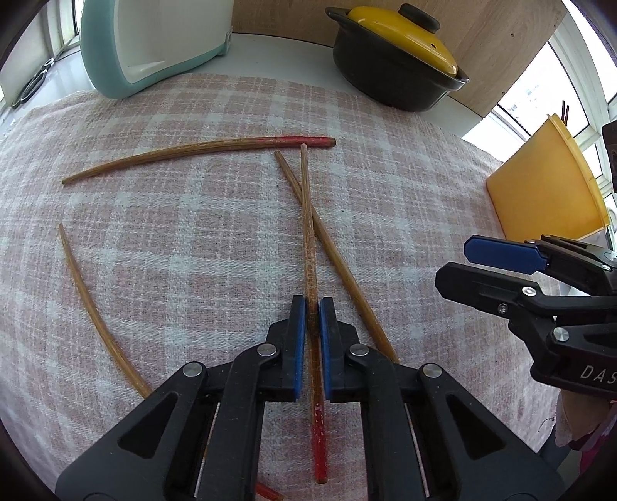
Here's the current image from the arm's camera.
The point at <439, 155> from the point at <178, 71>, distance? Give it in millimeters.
approximately 285 millimeters
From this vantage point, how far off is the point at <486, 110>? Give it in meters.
approximately 0.341 meters
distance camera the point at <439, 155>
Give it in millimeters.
approximately 218 millimeters
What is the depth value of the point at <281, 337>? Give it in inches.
approximately 3.5 inches
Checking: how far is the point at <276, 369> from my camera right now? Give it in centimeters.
approximately 7.2 centimeters
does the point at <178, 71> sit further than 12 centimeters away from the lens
yep
